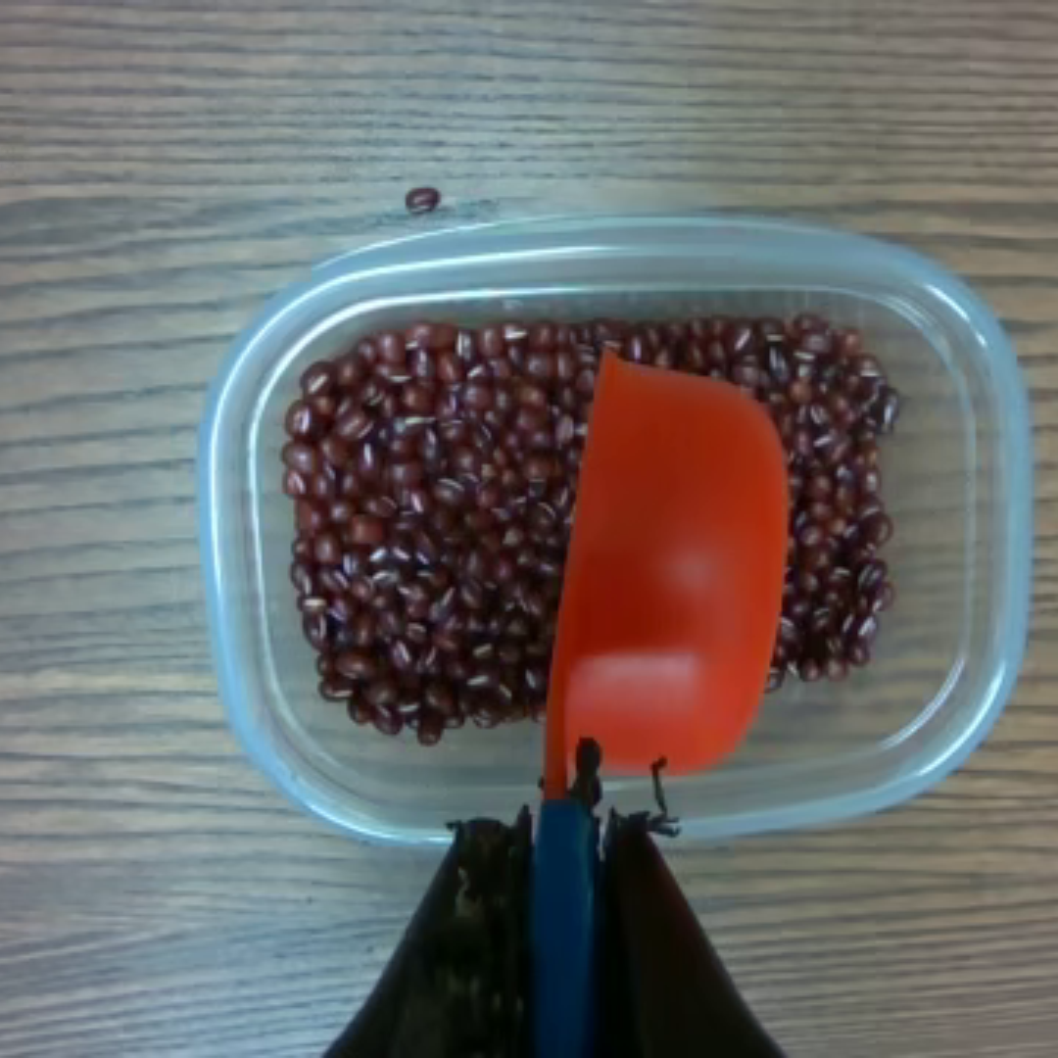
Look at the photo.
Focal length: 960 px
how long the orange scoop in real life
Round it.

about 5 centimetres

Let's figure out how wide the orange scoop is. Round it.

about 3 centimetres

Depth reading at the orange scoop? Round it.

about 12 centimetres

